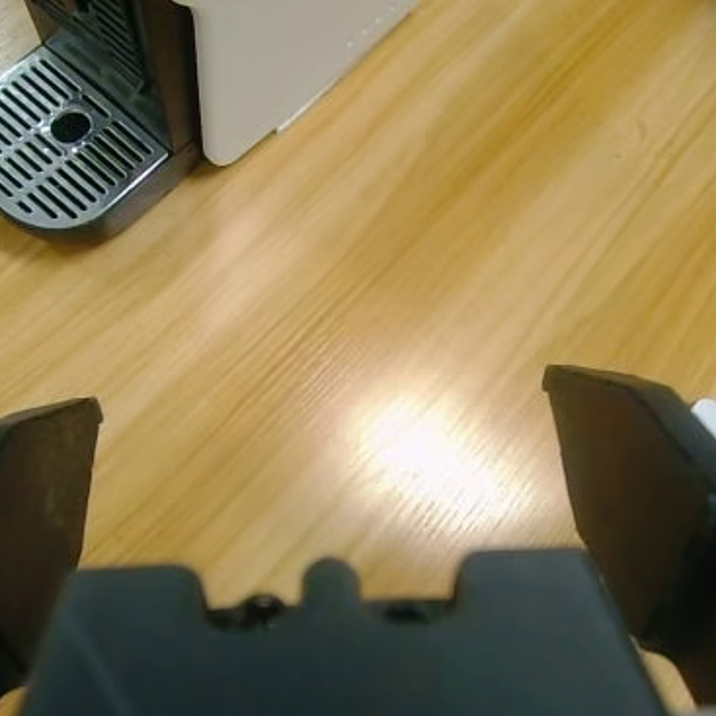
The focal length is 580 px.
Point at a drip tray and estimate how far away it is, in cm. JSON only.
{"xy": [41, 143], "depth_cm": 26.9}
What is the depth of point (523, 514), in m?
0.298
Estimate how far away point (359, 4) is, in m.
0.292
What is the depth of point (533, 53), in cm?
35.8
